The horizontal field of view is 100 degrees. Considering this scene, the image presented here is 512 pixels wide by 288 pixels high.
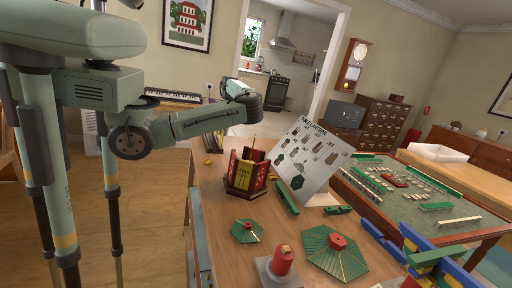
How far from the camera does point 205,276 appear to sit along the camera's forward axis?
2.944 feet

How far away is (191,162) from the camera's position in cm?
135.5

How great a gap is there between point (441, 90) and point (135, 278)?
496.2 cm

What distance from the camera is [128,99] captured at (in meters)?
0.549

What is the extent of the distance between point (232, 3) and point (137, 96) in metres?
2.237

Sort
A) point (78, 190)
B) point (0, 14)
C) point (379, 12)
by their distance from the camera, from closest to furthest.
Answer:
point (0, 14) → point (78, 190) → point (379, 12)

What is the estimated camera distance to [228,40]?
250.7 centimetres

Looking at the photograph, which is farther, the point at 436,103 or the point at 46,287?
the point at 436,103

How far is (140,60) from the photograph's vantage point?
231.0cm

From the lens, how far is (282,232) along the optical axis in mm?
712

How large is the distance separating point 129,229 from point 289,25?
5.356 m

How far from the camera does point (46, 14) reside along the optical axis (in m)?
0.340

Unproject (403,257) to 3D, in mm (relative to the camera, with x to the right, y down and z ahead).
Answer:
(462, 355, 680)

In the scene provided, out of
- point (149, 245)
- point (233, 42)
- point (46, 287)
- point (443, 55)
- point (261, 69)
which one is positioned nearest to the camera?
point (46, 287)

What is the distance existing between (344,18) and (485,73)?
7.865 feet

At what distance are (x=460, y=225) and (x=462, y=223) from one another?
1.3cm

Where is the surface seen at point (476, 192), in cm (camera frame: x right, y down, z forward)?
(153.3, 33.7, 151.1)

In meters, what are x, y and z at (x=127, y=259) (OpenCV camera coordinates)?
(-0.796, 0.716, 1.347)

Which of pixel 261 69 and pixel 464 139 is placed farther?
pixel 261 69

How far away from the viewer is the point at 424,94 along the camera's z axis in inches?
155.44

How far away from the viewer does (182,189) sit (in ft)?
6.809

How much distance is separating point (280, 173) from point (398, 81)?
11.841ft

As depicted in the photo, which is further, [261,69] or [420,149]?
[261,69]
